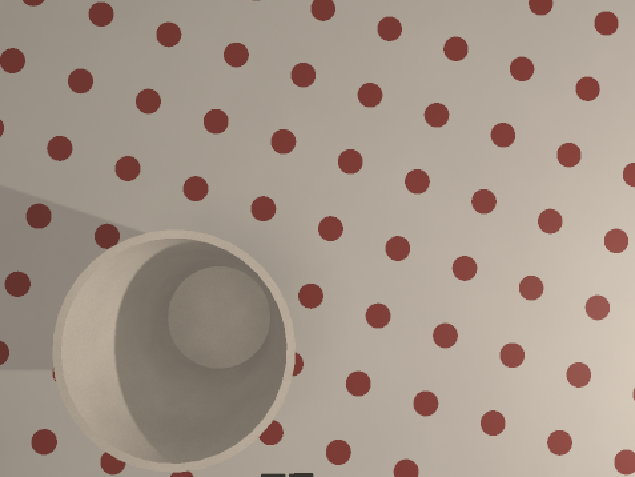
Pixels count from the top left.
Operator: Has the spot at (140, 49) got more than 20 in of space between it and the camera?
Robot: Nope
Operator: Estimate the camera's range to the cup at (173, 351). Give it in inches.
Robot: 9.6 in
Operator: Tell me how far into the scene the spot at (577, 19) sits, measured from the camera. Give it in inches.
Robot: 10.2 in
